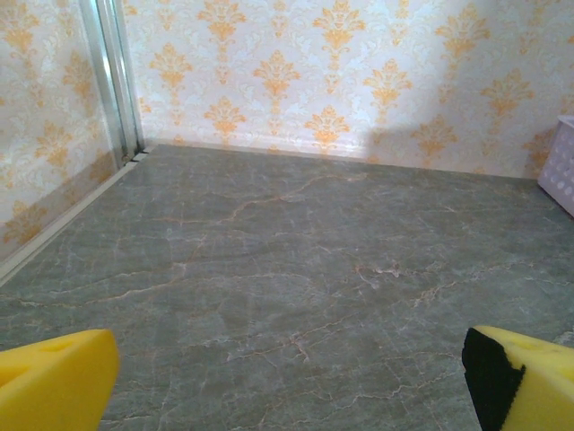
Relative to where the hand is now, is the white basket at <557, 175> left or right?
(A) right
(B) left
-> A
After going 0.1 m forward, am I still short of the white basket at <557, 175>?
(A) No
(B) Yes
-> B
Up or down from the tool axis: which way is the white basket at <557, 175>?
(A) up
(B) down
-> B
